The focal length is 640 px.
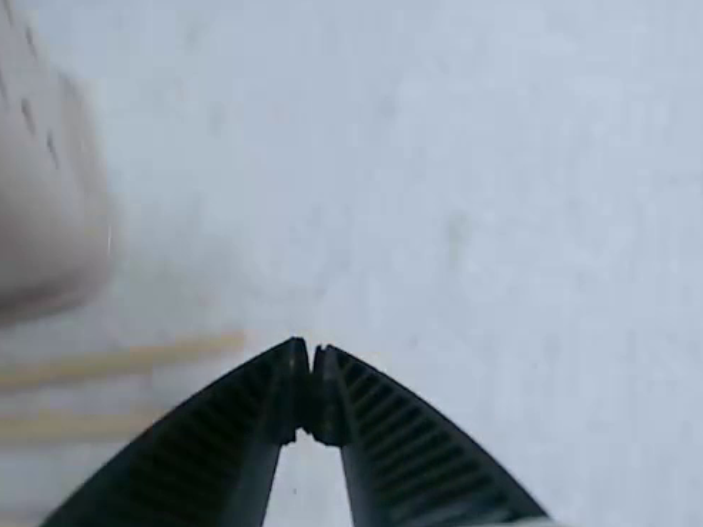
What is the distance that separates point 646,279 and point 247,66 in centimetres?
14.9

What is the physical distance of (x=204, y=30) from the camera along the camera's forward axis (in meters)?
0.209

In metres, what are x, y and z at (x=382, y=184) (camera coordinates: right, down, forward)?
(0.010, -0.026, 0.210)

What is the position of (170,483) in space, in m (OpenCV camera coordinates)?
(-0.026, 0.032, 0.093)

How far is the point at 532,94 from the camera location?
0.719 feet

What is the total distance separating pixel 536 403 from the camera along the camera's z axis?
20.0 centimetres

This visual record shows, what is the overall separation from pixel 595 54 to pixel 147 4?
154mm

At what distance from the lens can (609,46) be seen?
8.95 inches

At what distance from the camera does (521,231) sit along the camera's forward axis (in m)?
0.213

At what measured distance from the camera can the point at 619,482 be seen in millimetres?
198

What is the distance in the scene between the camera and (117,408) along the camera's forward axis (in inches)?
7.27

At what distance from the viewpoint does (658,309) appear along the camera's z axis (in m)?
0.213

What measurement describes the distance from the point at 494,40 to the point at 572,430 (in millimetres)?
132

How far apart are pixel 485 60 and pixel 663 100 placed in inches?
2.67

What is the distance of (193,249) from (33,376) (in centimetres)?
5.7

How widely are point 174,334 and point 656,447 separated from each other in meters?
0.153

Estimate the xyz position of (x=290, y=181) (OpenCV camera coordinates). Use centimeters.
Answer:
(-2.0, -2.6, 20.6)

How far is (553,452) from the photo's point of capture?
0.648ft
